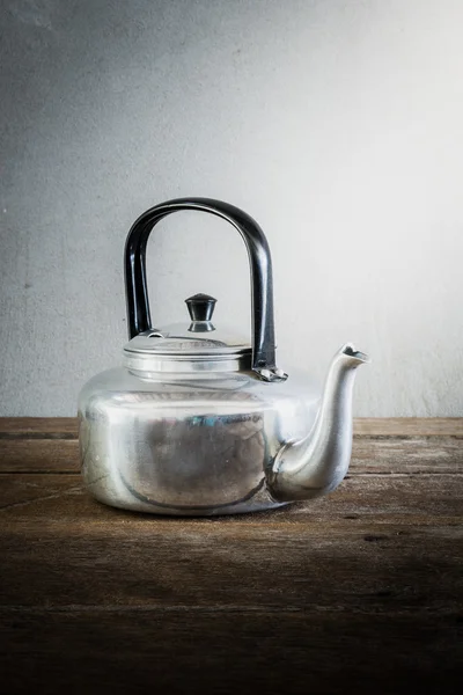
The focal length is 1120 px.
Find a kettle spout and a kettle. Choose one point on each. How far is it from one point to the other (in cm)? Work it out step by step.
Kettle spout: pixel (322, 440), depth ≈ 98.4 cm
Kettle: pixel (211, 402), depth ≈ 100.3 cm
Difference across the image ≈ 10.4 cm
Depth difference = 100.3 − 98.4 = 1.9 cm
Total distance = √(difference across the image² + depth difference²) = √(10.4² + 1.9²) = 10.6 cm
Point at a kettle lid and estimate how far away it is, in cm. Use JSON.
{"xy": [190, 336], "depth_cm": 104.5}
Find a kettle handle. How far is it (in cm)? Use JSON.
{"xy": [255, 263], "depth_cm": 103.2}
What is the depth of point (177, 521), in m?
1.025
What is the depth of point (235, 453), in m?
0.997
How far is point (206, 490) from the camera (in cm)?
100.2
